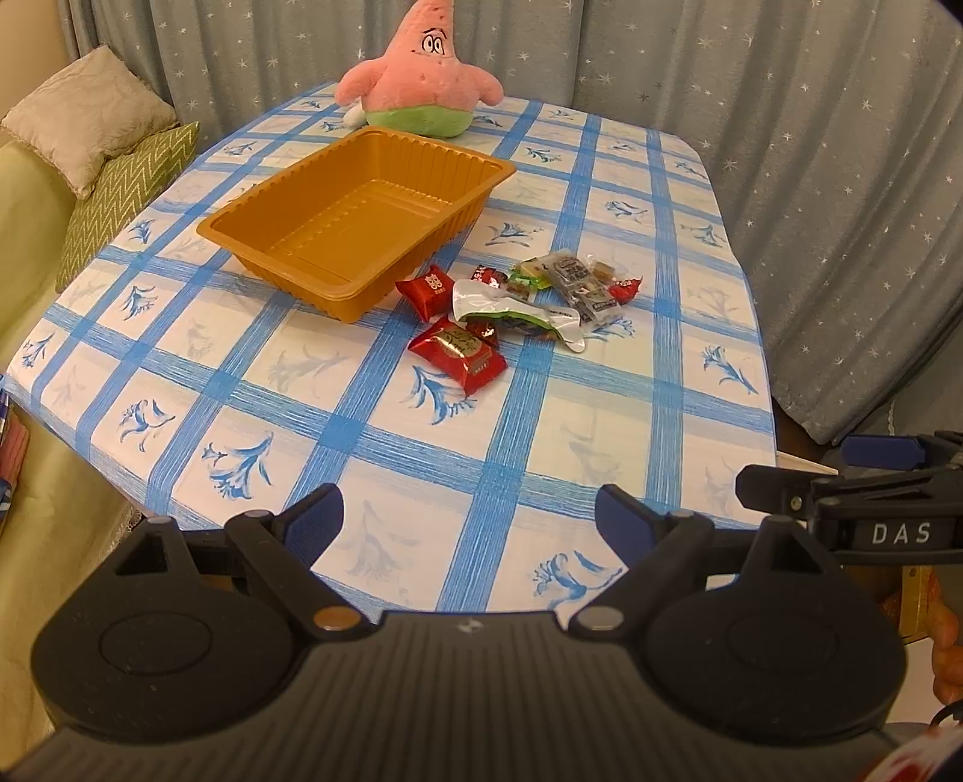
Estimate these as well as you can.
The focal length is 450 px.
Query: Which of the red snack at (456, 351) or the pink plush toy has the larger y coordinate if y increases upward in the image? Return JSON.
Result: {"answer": "the pink plush toy"}
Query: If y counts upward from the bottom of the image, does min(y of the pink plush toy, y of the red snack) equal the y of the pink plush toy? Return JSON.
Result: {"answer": "no"}
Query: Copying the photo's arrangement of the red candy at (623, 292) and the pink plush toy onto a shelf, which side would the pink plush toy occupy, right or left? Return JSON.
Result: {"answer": "left"}
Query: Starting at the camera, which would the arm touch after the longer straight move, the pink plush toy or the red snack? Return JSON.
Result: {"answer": "the pink plush toy"}
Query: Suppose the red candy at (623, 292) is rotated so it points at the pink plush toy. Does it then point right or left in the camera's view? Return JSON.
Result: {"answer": "left"}
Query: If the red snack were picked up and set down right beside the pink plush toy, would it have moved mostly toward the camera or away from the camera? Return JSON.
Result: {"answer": "away from the camera"}
